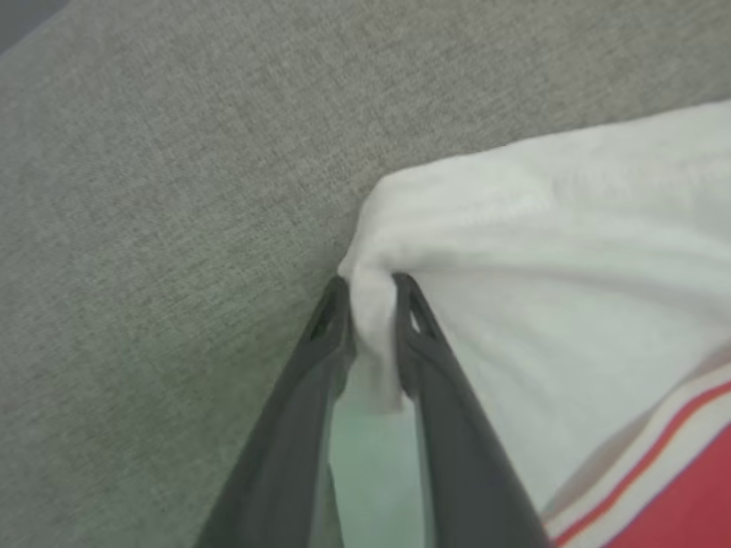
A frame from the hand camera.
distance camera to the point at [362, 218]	8.9 centimetres
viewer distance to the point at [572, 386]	9.5 centimetres
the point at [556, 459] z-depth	9.7 centimetres
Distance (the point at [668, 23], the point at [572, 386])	8.6 centimetres
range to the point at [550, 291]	9.2 centimetres
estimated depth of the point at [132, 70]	8.7 centimetres
